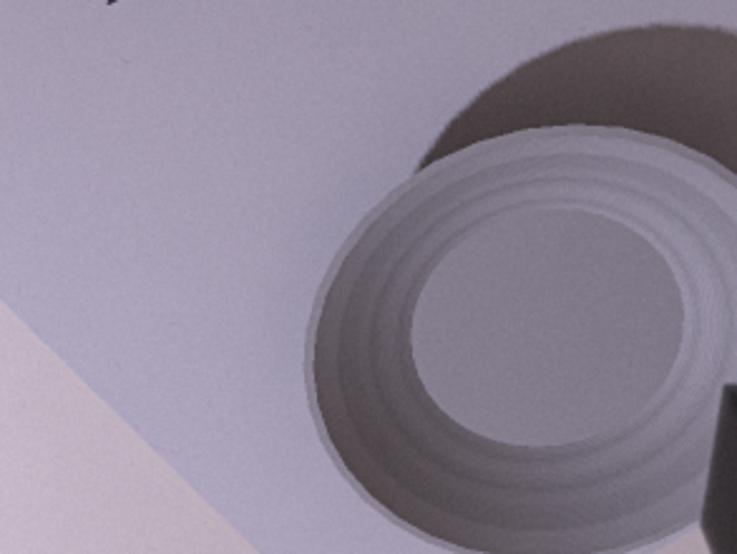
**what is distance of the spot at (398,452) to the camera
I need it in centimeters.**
39.7

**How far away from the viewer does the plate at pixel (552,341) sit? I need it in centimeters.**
39.2

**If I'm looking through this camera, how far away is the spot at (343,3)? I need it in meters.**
0.346

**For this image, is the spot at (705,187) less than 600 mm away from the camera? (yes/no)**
Yes.

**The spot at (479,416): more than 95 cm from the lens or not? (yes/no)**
No.

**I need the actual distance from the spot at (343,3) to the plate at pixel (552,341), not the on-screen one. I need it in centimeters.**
12.4

